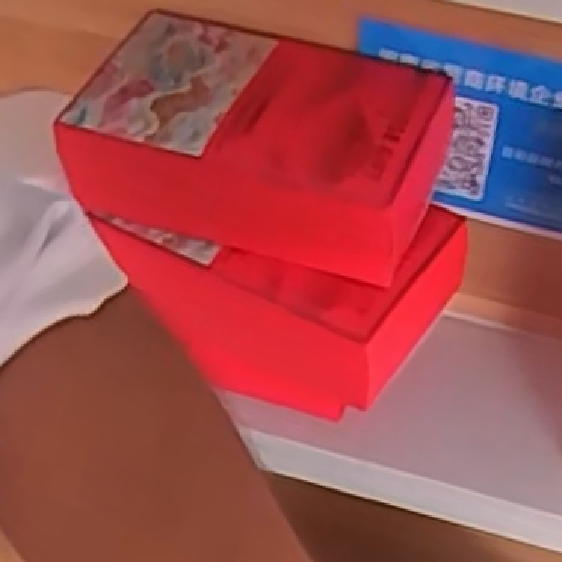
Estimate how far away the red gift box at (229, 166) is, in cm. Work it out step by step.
Opposite edges: (64, 107), (429, 201)
True size ~ 21.4 cm
Size in the image = sqrt((429 - 64)**2 + (201 - 107)**2) = 377 px
Focal length ~ 1040 px
Depth = focal length * true size / size in the image = 1040 * 21.4 / 377 = 59.0 cm
